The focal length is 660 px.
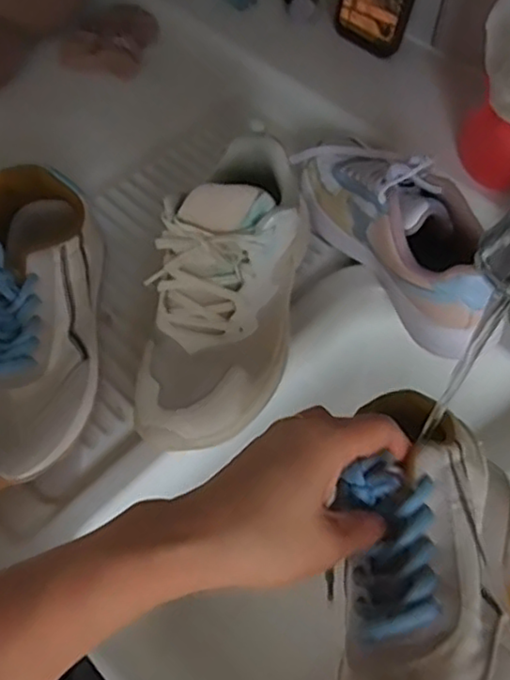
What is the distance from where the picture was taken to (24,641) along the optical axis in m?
0.267

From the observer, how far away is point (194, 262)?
45.4cm

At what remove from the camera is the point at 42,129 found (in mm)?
647

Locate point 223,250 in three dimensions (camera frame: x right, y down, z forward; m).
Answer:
(-0.022, -0.061, 0.447)

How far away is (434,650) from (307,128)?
0.511 m

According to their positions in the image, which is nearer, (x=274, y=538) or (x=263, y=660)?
(x=274, y=538)

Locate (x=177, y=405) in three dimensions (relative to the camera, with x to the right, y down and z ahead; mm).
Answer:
(-50, 42, 435)

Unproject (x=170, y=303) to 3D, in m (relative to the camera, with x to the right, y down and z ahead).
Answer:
(-0.059, -0.026, 0.466)

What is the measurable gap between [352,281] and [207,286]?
147 mm

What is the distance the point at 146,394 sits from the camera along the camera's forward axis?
0.446 m

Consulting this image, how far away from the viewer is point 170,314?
0.462 meters

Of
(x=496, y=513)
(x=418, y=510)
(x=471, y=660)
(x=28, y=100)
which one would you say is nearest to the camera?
(x=471, y=660)

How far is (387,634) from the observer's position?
304mm

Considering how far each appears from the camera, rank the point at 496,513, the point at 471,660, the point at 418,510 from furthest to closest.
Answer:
the point at 496,513, the point at 418,510, the point at 471,660

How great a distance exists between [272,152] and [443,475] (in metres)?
0.282

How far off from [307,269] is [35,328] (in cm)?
22.9

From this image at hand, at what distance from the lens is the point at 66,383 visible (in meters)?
0.463

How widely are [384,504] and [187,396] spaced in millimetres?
151

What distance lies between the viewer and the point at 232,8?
2.285ft

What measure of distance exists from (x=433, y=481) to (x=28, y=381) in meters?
0.274

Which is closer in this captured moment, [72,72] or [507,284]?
[507,284]

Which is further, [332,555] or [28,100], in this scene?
[28,100]

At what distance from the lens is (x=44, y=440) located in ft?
1.462
